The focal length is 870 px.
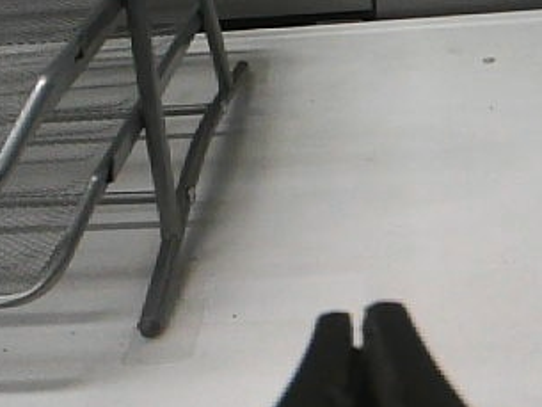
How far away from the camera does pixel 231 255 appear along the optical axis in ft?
1.47

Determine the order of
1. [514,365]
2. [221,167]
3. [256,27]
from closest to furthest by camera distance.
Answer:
[514,365], [221,167], [256,27]

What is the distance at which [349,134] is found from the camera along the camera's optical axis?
53.6cm

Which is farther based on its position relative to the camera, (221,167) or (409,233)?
(221,167)

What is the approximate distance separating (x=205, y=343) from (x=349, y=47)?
1.050ft

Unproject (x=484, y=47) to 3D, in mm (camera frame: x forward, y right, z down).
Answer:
(617, 154, -113)

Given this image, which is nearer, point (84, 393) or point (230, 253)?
point (84, 393)

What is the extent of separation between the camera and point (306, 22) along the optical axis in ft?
2.31

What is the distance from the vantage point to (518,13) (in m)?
0.66

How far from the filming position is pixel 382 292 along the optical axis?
16.00 inches

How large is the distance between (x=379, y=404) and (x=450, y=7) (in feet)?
2.07

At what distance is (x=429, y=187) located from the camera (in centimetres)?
47.5

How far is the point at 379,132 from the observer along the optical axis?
53.4 cm

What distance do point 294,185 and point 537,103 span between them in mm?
169

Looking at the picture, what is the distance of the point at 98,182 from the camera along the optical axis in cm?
37.8

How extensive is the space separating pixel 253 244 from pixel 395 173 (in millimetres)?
96

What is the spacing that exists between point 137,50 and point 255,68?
0.23 meters

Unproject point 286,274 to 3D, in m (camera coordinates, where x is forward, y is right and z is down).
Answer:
(0.428, 0.008, 0.034)

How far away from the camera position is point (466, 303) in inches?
15.43

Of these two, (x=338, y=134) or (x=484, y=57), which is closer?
(x=338, y=134)

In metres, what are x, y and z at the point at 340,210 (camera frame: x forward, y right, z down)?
(0.469, 0.037, 0.004)

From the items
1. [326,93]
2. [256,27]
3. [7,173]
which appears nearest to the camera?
[7,173]
